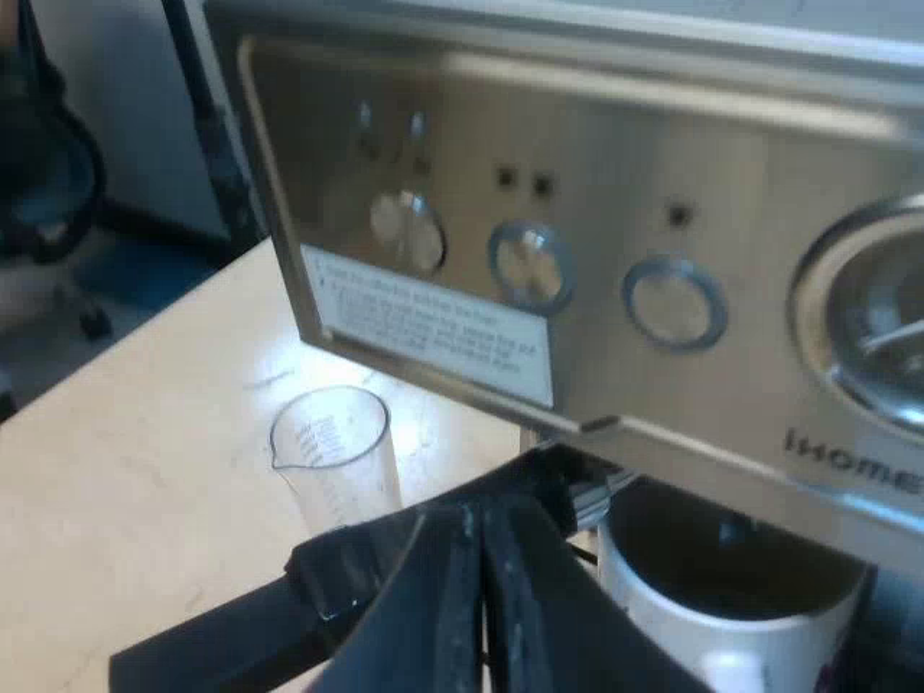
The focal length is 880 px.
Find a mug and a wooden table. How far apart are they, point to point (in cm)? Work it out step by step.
Mug: pixel (722, 622), depth ~ 25.1 cm
Wooden table: pixel (130, 477), depth ~ 53.4 cm
Difference across the image ~ 27.7 cm
Depth difference = 53.4 - 25.1 = 28.3 cm
Total distance = sqrt(difference across the image**2 + depth difference**2) = sqrt(27.7**2 + 28.3**2) = 39.6 cm
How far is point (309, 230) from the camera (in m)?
0.211
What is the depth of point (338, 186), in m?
0.196
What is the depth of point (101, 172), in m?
1.473
